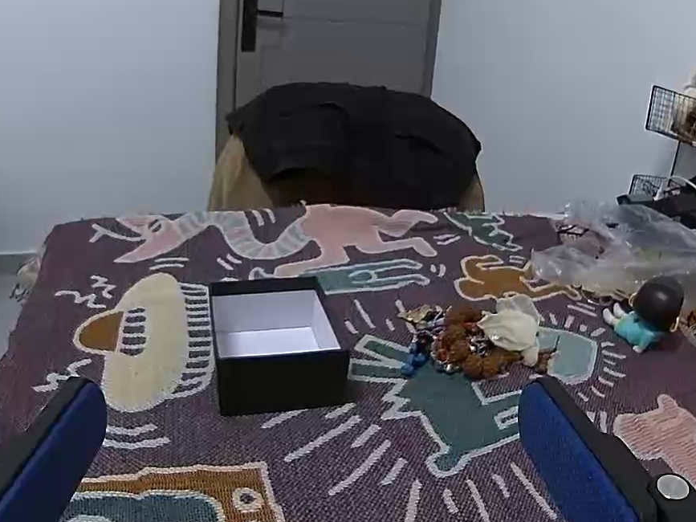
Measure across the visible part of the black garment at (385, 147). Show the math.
True size ~ 47.6 cm
Edges: (230, 130), (475, 158)
Size in the image = sqrt((475 - 230)**2 + (158 - 130)**2) = 247 px
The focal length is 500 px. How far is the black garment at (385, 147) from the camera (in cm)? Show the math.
Depth = focal length * true size / size in the image = 500 * 47.6 / 247 = 96.4 cm
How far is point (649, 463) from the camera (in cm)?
31.9
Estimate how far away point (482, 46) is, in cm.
159.9
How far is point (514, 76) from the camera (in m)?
1.448
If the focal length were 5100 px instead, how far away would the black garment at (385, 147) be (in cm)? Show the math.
Depth = focal length * true size / size in the image = 5100 * 47.6 / 247 = 982.8 cm
